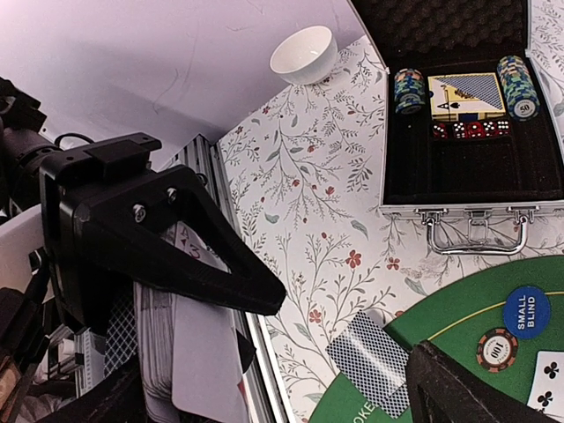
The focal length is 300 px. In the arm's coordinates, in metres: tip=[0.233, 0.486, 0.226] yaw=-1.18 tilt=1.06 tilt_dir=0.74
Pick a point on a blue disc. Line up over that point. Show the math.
Blue disc: at (527, 306)
Going straight down, the gripper lands at: (401, 356)
Error right in the picture ≈ 0.127 m
Error up in the picture ≈ 0.020 m
Picture right, in the arm's axes = (cos(yaw), sin(yaw)) = (cos(-1.18), sin(-1.18)) = (0.381, -0.925)
Picture up, in the arm's axes = (-sin(yaw), cos(yaw)) = (0.925, 0.381)
Move = error right * picture right + error up * picture up = 0.127 * (0.381, -0.925) + 0.020 * (0.925, 0.381) = (0.067, -0.110) m
New position = tip + move = (0.233, 0.486) + (0.067, -0.110) = (0.300, 0.376) m
Length of the move = sqrt(0.067^2 + (-0.110)^2) = 0.129 m
Lined up before moving (within 0.02 m)? 0.129 >= 0.02, so no
